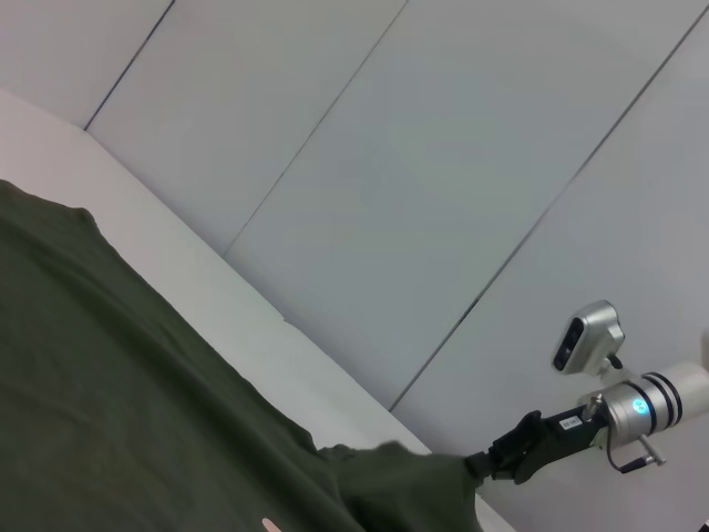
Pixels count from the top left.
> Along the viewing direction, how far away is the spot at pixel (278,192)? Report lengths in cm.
107.8
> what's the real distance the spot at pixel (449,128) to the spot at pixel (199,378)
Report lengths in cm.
58.8
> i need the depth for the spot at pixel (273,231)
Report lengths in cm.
107.3
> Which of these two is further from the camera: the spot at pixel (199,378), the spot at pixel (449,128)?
spot at pixel (449,128)
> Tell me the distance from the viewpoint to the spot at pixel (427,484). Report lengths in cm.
57.5
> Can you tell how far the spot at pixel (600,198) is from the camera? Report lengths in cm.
89.5
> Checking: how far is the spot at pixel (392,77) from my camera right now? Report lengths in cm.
102.7
